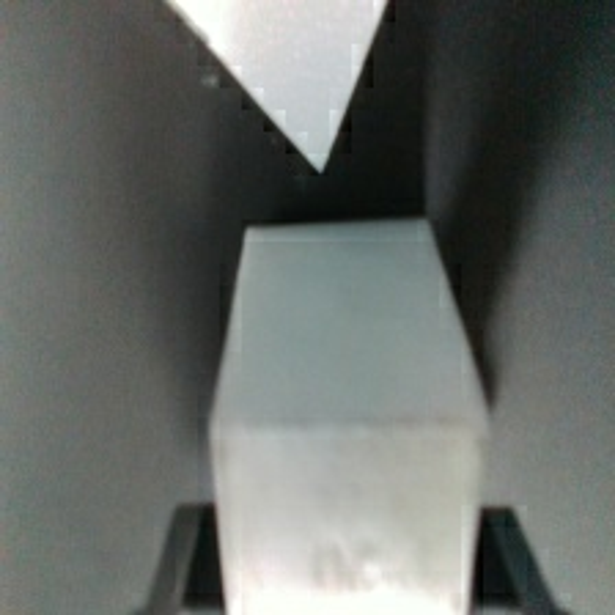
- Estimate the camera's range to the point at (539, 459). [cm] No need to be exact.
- 10 centimeters
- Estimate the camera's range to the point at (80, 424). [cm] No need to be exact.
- 10 centimeters
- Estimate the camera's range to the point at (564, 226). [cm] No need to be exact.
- 9 centimeters
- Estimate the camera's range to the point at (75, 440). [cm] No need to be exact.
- 10 centimeters
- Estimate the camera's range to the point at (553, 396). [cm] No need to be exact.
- 10 centimeters
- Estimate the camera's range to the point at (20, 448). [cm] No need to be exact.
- 10 centimeters
